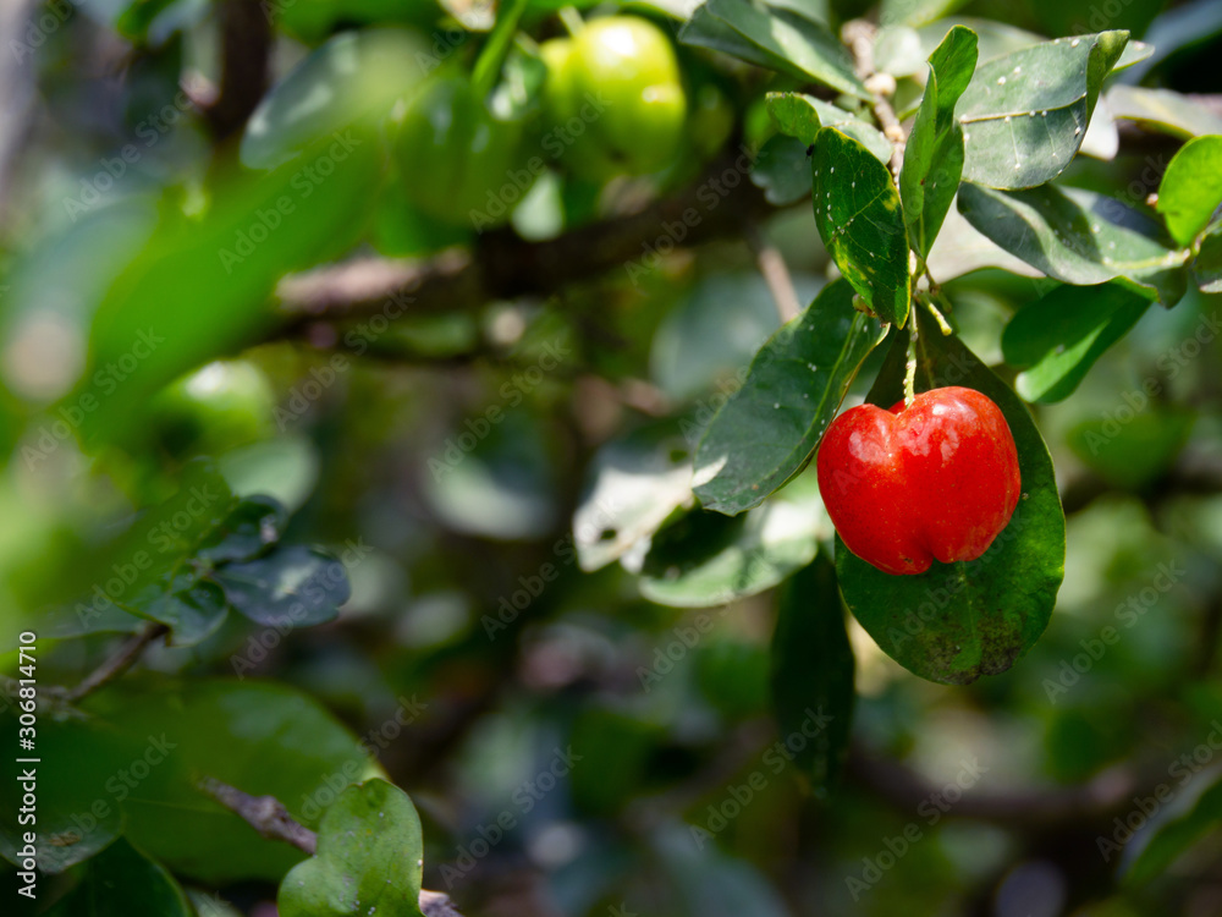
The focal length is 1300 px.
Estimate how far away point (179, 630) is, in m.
0.147
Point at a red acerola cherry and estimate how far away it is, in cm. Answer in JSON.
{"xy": [920, 479], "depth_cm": 12.2}
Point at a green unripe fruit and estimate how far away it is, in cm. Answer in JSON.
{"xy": [615, 98], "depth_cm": 17.1}
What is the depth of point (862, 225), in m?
0.122
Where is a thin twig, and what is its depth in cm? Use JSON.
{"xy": [876, 87], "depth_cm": 14.8}
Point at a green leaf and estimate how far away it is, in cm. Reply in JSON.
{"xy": [983, 587], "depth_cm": 12.8}
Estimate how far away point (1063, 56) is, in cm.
12.7
